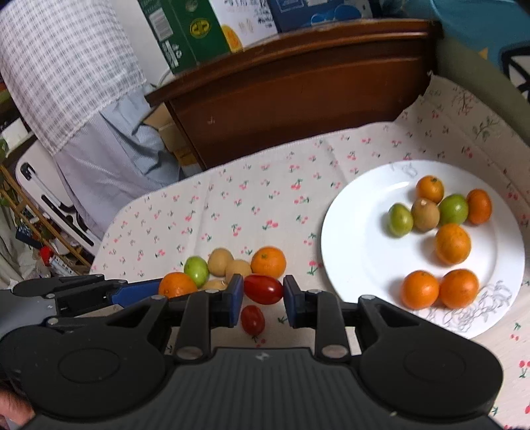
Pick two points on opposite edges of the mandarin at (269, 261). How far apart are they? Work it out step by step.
Actual size: about 3.1 cm
Edge pixels: (252, 257), (286, 265)
Size in pixels = sqrt((286 - 252)^2 + (265 - 257)^2) = 35 px
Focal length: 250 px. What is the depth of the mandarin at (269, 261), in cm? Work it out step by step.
Distance = focal length * actual size / size in pixels = 250 * 3.1 / 35 = 22.1 cm
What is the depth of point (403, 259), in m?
0.186
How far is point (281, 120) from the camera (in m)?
0.383
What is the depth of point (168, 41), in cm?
29.0
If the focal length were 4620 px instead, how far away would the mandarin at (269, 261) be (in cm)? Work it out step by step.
Distance = focal length * actual size / size in pixels = 4620 * 3.1 / 35 = 409.2 cm
